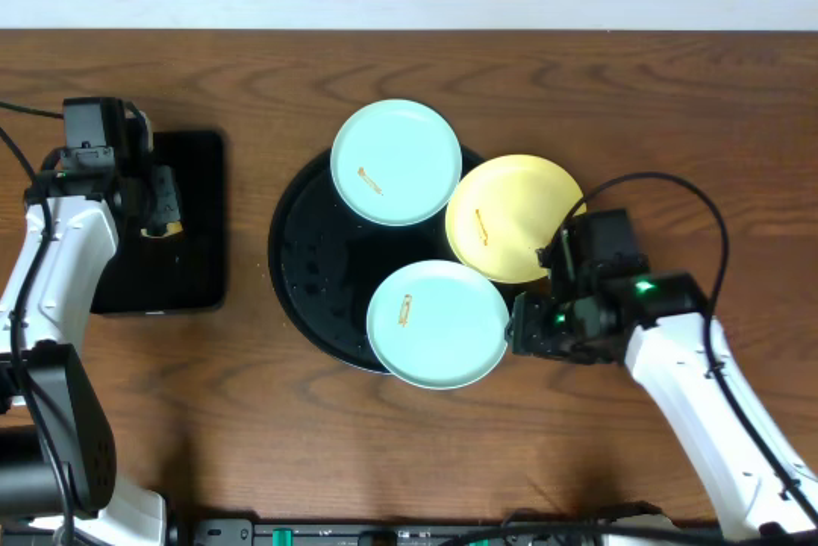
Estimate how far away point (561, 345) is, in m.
0.714
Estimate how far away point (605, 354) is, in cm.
74.1
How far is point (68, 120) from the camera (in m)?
0.653
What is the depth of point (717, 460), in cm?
46.8
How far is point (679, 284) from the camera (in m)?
0.564
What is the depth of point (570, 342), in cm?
69.5
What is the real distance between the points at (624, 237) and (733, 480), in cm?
24.7
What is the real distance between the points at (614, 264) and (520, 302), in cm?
13.8
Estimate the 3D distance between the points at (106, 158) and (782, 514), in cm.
60.1
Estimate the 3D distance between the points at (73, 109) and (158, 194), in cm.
15.4
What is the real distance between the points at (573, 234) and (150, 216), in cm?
45.6
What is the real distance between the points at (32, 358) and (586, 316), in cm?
44.3
